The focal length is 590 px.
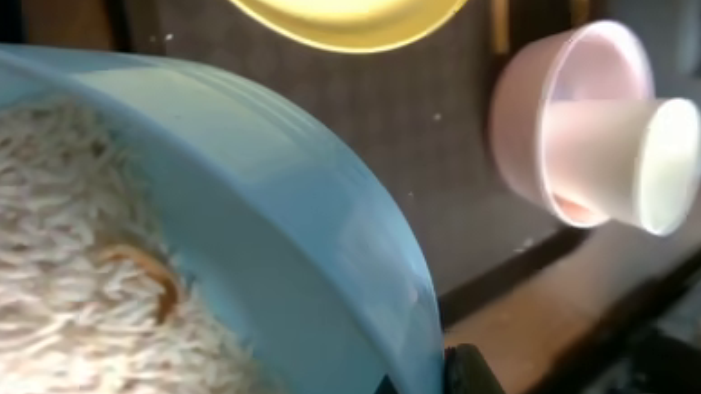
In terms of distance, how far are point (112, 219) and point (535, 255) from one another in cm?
31.9

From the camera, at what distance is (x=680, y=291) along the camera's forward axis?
0.51 metres

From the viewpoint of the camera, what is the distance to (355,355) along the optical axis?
0.12m

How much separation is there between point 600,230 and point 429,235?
0.19 meters

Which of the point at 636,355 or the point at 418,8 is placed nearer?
the point at 418,8

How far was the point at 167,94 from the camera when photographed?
0.08m

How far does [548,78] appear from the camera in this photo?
288mm

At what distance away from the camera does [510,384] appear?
399 mm

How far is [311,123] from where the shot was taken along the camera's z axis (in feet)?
0.35

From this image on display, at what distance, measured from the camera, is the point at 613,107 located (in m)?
0.31

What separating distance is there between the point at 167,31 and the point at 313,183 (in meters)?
0.16

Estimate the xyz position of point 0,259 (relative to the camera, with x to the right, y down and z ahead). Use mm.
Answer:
(-61, 11, 113)

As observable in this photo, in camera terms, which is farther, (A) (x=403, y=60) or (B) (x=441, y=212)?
(B) (x=441, y=212)

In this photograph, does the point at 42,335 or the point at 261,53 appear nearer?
the point at 42,335

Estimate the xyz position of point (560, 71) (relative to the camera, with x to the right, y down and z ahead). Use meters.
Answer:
(0.134, -0.080, 0.355)

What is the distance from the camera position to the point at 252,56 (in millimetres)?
242

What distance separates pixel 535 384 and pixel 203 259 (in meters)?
0.36

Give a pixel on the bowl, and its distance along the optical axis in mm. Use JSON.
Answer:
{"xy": [264, 201], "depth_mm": 70}
